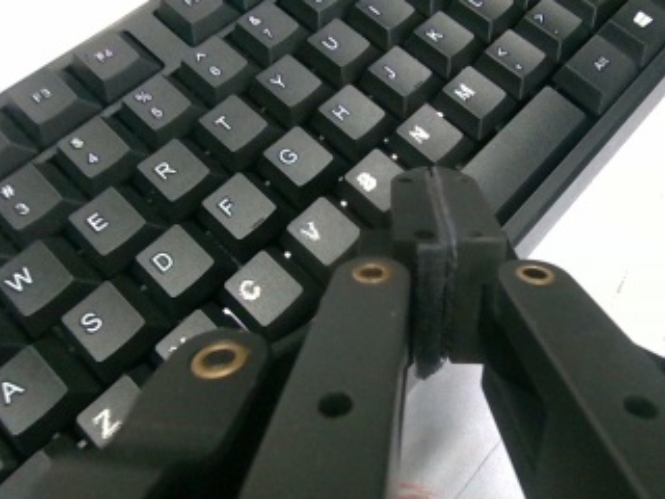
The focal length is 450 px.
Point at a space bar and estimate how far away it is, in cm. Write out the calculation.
Pixel: (524, 134)
Endpoints: (502, 130), (545, 169)
Apparent size = sqrt((545 - 502)^2 + (169 - 130)^2) = 58 px
Real size ≈ 1.5 cm
Distance from the camera = focal length * real size / apparent size = 450 * 1.5 / 58 = 11.6 cm
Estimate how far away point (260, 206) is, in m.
0.11
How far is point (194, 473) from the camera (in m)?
0.04
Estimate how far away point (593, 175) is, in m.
0.14
